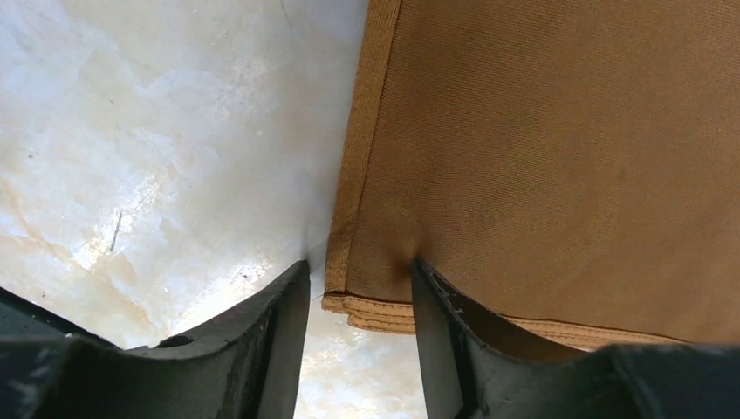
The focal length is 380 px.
Q: Which is closer to where the photo was taken from, pixel [20, 188] or pixel [105, 305]?
A: The closer one is pixel [20, 188].
Q: Give an estimate of the distance between pixel [20, 188] and pixel [105, 305].
A: Straight line: 5.8 cm.
Q: Give me the depth of pixel [428, 400].
A: Pixel [428, 400] sits about 11.0 cm away.
Q: Looking at this photo, what's the depth of pixel [147, 217]?
A: Somewhere near 13.6 cm.
Q: Q: distance between pixel [391, 265] and pixel [17, 266]?
A: Around 14.7 cm.
